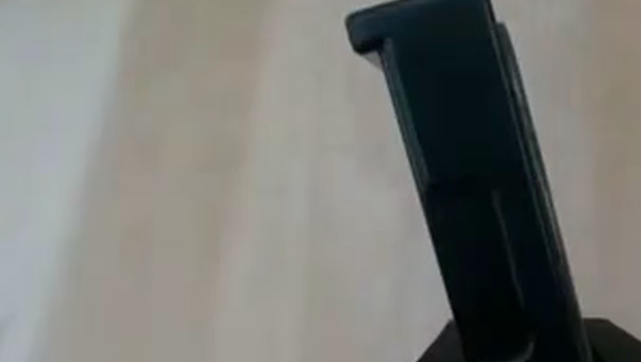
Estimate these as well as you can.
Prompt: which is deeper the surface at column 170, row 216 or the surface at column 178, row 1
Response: surface at column 178, row 1

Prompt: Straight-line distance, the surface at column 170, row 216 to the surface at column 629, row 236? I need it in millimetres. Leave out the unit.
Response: 121

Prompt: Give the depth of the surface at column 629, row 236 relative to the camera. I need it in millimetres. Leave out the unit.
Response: 152

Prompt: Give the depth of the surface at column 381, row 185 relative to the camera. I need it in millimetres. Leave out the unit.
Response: 179

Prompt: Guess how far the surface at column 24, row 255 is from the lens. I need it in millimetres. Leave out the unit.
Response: 207

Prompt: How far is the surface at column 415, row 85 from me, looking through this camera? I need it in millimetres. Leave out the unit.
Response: 83

